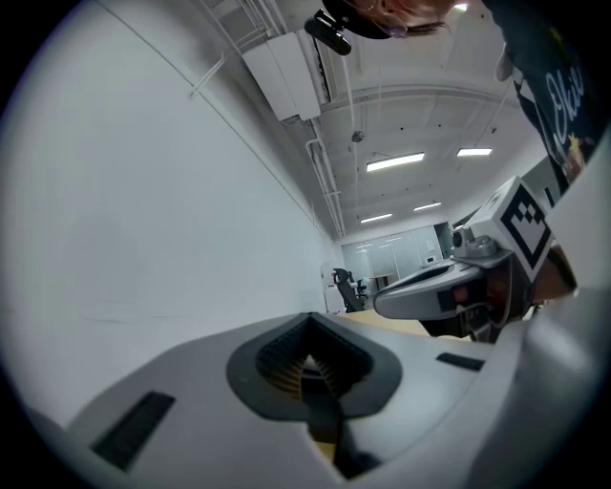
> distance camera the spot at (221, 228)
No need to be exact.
25 in
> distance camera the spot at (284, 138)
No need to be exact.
72 in
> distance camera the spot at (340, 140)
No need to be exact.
89 in
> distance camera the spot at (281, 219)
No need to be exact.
51 in
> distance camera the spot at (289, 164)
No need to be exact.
80 in
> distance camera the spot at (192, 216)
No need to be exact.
19 in
